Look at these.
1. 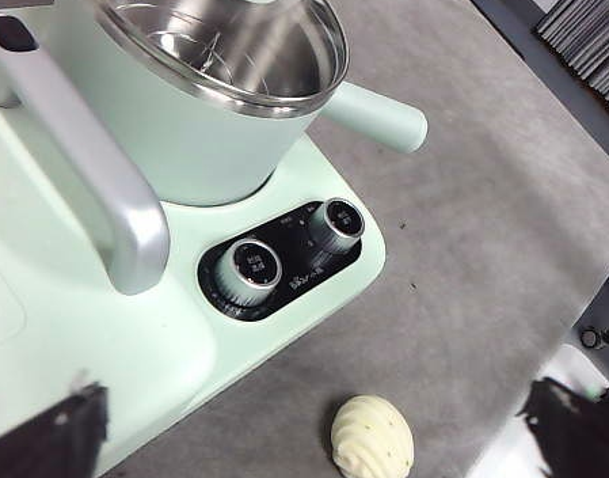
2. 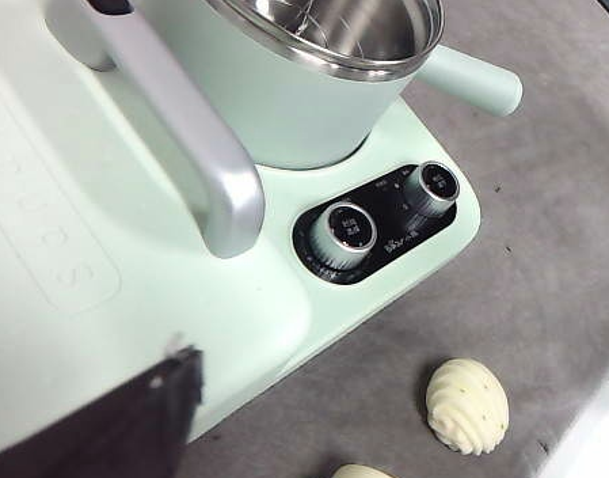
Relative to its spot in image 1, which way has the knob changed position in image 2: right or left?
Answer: Right.
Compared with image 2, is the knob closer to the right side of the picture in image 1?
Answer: No.
